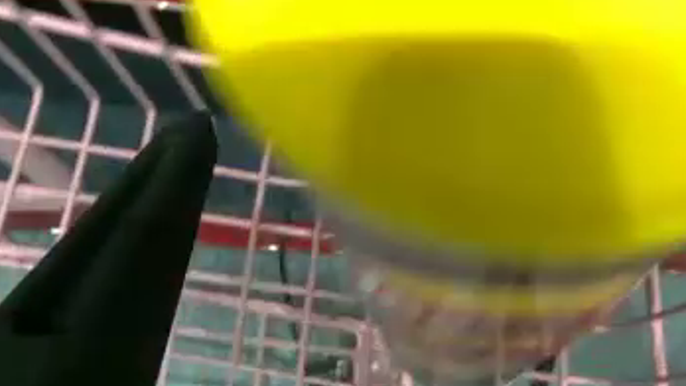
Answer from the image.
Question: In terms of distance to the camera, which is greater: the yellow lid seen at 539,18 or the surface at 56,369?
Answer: surface at 56,369

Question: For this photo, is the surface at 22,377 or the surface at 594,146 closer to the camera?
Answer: surface at 594,146

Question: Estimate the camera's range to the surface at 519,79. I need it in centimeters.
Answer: 5.9

